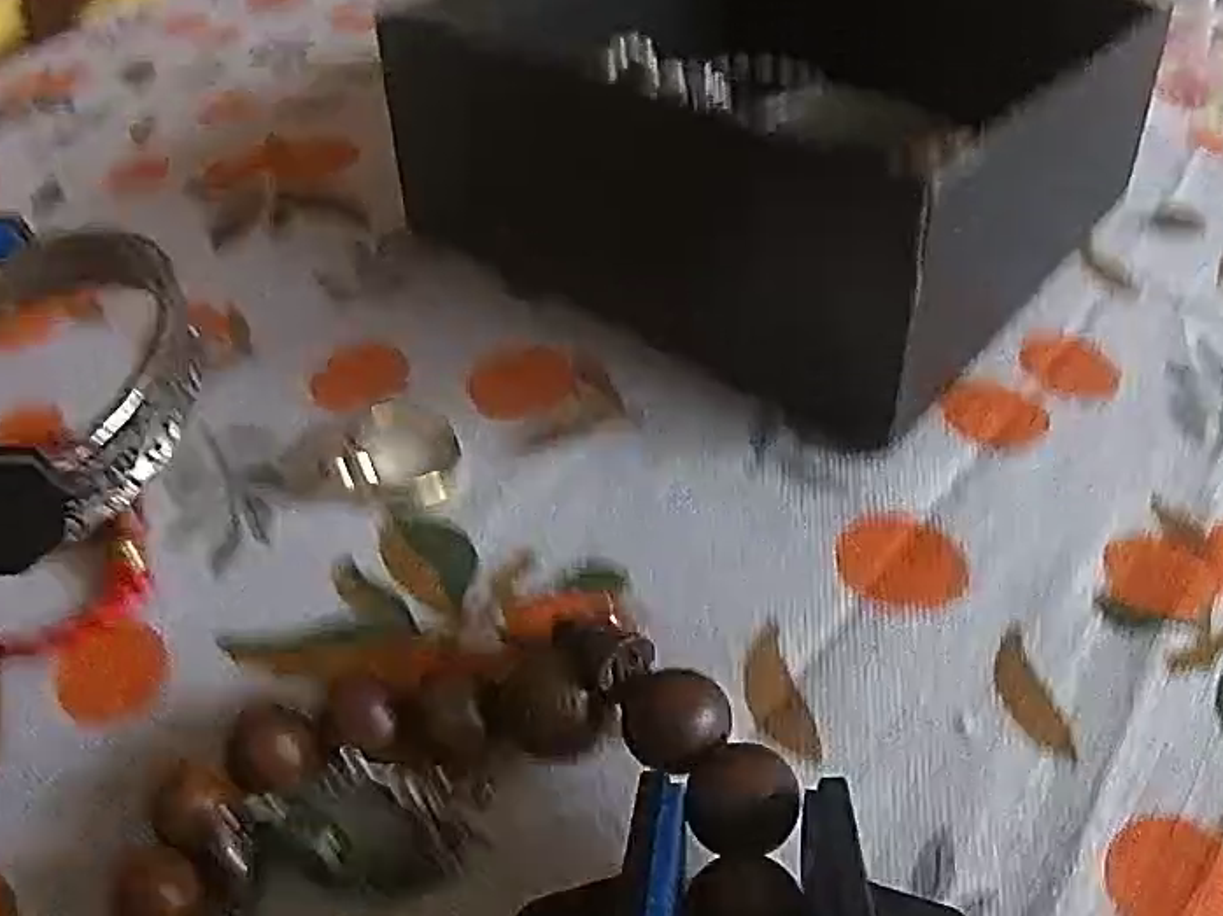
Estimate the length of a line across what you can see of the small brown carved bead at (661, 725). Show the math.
Physical span ≈ 1.3 cm
Edge pixels: (631, 750), (715, 683)
Apparent span = √((715 - 631)² + (750 - 683)²) = 107 px
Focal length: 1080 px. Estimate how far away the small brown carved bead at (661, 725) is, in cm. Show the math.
Depth = focal length · physical span / apparent span = 1080 · 1.3 / 107 = 13.1 cm
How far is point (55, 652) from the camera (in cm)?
15.4
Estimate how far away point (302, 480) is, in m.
0.182
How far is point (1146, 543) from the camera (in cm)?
17.9
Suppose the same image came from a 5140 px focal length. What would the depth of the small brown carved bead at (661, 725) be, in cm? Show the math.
Depth = focal length · physical span / apparent span = 5140 · 1.3 / 107 = 62.4 cm
